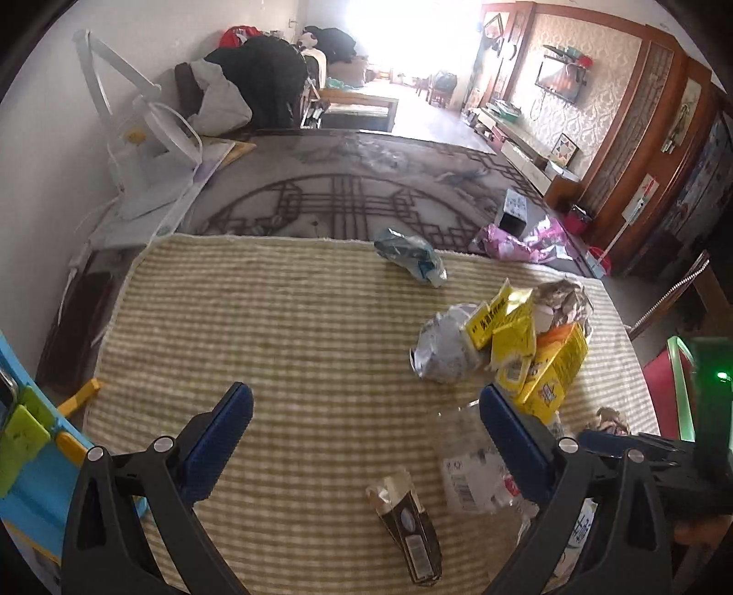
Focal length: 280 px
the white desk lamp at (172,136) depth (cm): 30.1
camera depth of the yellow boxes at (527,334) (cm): 21.9
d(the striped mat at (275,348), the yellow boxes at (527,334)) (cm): 22.5
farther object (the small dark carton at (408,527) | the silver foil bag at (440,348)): silver foil bag
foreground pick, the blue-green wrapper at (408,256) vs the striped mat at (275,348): striped mat
